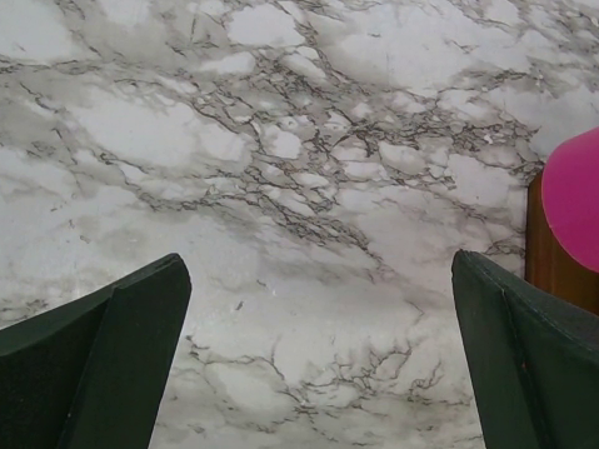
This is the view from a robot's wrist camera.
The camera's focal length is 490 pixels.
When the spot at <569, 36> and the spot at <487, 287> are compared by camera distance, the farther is the spot at <569, 36>.
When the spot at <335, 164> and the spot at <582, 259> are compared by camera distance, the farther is the spot at <335, 164>.
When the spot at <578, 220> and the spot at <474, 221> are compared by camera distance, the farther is the spot at <474, 221>.
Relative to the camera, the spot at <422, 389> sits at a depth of 13 inches.
